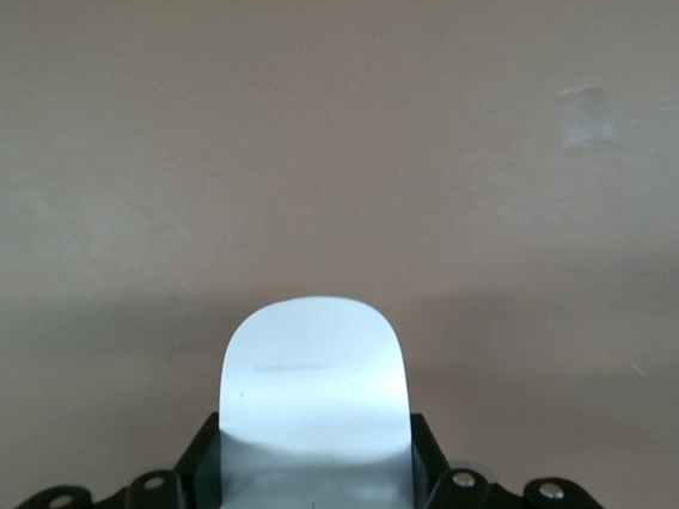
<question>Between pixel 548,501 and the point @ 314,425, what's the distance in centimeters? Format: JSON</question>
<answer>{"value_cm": 6.4}</answer>
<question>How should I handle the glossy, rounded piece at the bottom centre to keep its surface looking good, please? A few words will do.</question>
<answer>Gently, avoiding scratches and fingerprints.</answer>
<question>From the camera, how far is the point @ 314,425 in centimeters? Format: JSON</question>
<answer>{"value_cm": 13.6}</answer>
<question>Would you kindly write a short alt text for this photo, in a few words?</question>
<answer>Shiny rounded piece between black arms, plain beige-brown background</answer>
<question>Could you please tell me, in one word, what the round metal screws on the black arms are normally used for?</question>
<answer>Fastening</answer>
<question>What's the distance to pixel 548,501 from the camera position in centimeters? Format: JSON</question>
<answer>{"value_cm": 9.9}</answer>
